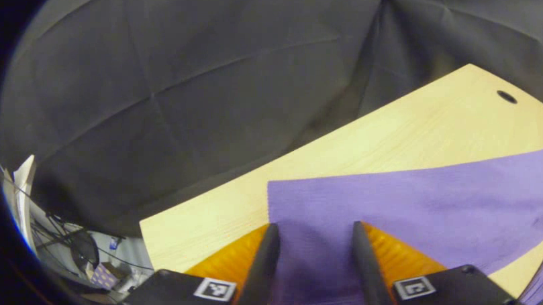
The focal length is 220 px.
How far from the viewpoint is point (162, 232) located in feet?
0.540

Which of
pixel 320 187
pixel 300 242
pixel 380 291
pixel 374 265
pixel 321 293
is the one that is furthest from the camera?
pixel 320 187

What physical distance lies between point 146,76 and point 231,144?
1.249ft

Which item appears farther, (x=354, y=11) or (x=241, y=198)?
(x=354, y=11)

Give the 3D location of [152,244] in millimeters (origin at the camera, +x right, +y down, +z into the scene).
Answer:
(-112, 94, 157)

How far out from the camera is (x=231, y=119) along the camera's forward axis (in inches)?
26.67

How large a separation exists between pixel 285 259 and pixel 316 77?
0.725 m

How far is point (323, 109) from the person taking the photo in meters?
0.822

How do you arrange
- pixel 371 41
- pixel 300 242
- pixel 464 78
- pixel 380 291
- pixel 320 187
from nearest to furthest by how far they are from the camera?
pixel 380 291 < pixel 300 242 < pixel 320 187 < pixel 464 78 < pixel 371 41

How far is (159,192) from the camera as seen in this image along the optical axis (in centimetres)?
69.7

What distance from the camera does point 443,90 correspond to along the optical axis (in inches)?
10.46

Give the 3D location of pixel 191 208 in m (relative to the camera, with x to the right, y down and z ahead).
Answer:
(-0.074, 0.057, 0.180)

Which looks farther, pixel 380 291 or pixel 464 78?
pixel 464 78

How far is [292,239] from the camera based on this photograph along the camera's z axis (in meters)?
0.144

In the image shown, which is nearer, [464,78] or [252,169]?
[464,78]

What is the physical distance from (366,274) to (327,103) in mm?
811

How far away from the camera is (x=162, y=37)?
443mm

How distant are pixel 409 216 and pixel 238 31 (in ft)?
2.069

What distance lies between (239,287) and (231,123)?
25.28 inches

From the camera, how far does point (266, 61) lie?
2.010ft

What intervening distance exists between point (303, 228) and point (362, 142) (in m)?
0.123

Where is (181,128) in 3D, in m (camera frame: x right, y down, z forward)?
(-0.279, -0.078, 0.616)

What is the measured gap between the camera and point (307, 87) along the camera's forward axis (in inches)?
28.76
